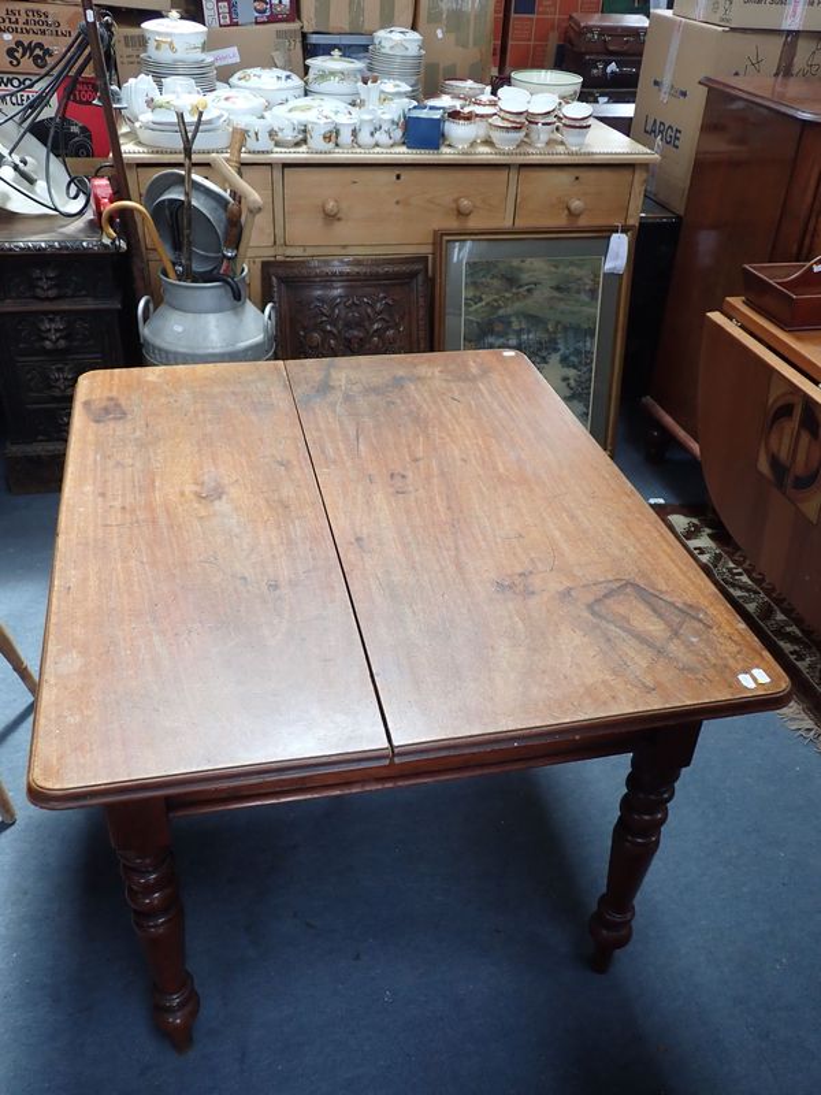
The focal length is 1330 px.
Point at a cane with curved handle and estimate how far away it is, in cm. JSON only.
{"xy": [148, 230], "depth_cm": 328.9}
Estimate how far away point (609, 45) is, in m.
4.93
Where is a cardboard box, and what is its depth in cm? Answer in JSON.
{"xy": [222, 48], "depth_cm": 383.1}
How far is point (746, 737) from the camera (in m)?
3.10
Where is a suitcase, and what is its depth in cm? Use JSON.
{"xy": [606, 33], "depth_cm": 490.3}
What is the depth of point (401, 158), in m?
3.58
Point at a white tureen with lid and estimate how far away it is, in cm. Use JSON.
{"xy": [270, 84], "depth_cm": 367.1}
